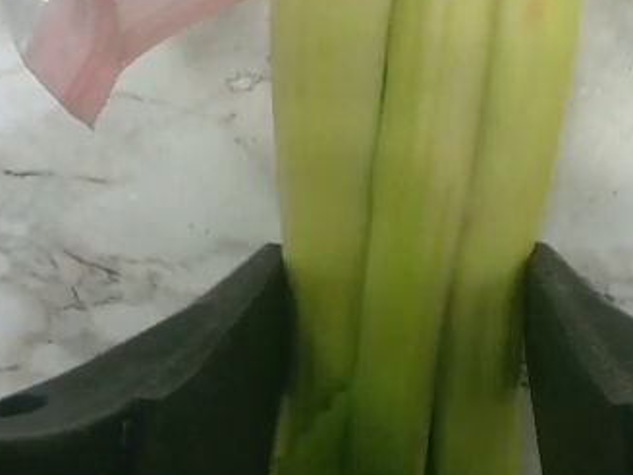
Input: What's the z-distance of point (435, 207) from the camera, in inches?
Output: I'd say 5 in.
Input: Tell me the distance from the camera to point (408, 429). [inches]
Output: It's about 5 in away.
Input: distance from camera to point (178, 194), in inches?
Output: It's 7 in away.
Input: Checking: how far is point (288, 410) from my camera right now, in inches?
Output: Somewhere near 6 in.
Input: closer one? point (344, 155) / point (130, 454)
Output: It looks like point (130, 454) is nearer.
Input: Need depth of point (20, 263) from the camera. [inches]
Output: Somewhere near 7 in.
Input: Estimate how far point (130, 454) lies from point (435, 207) in the physical scene. [inches]
Output: approx 3 in
